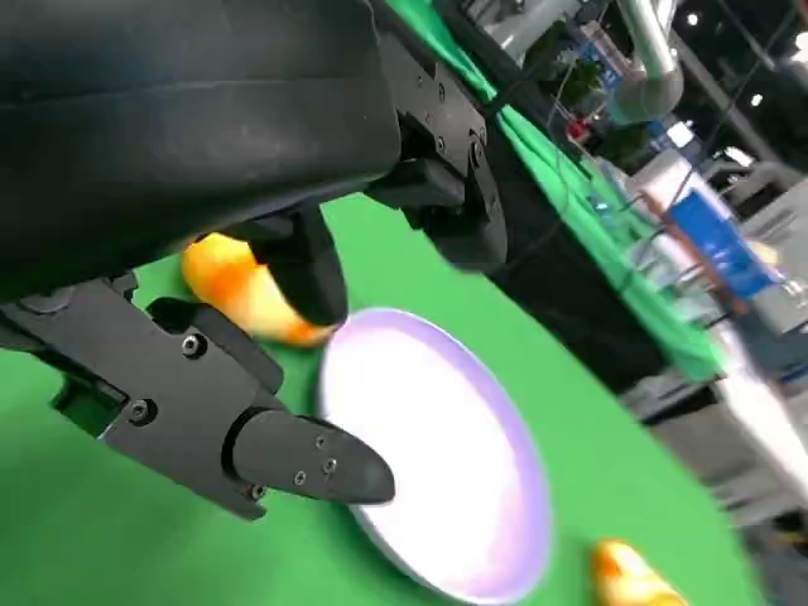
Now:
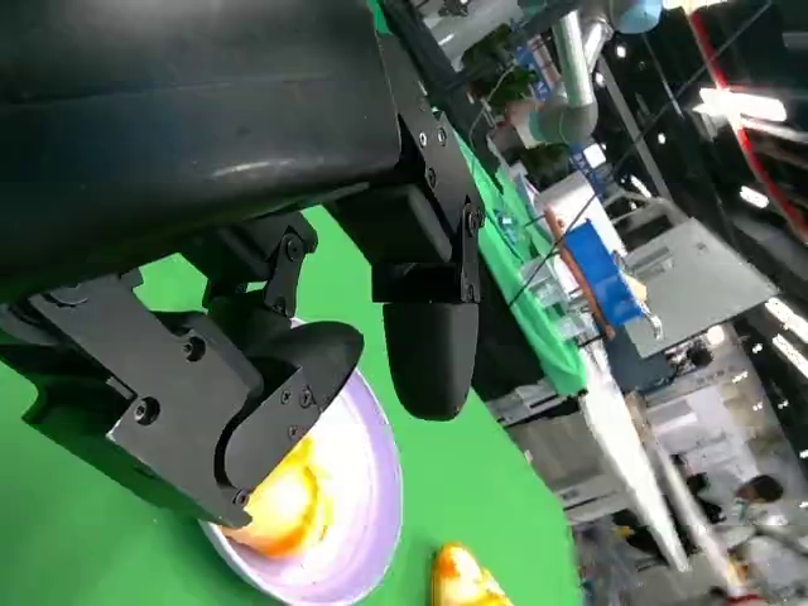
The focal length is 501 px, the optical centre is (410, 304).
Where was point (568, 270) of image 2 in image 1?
[679, 245]
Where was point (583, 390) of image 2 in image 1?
[718, 376]
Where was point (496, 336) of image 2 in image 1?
[610, 328]
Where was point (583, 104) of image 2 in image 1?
[665, 71]
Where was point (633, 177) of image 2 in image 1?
[729, 148]
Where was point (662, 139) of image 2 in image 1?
[757, 100]
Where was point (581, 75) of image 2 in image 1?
[657, 40]
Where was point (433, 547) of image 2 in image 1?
[589, 546]
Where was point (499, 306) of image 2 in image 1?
[609, 293]
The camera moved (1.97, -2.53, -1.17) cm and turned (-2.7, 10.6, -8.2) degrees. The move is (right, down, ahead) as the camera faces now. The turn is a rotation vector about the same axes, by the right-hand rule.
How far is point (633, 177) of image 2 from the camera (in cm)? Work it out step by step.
Same point in image 1: (729, 148)
Lens distortion: small
Corrected for the turn = (729, 148) rotated by (2.7, -10.6, 8.2) degrees = (633, 175)
Disparity in y = 175 − 177 = -2 px, too small to triangulate
Depth ≈ 473.3 cm
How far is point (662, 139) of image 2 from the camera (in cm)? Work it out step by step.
Same point in image 1: (757, 100)
Lens distortion: small
Corrected for the turn = (757, 100) rotated by (2.7, -10.6, 8.2) degrees = (663, 136)
Disparity in y = 136 − 139 = -3 px, too small to triangulate
Depth ≈ 458.2 cm
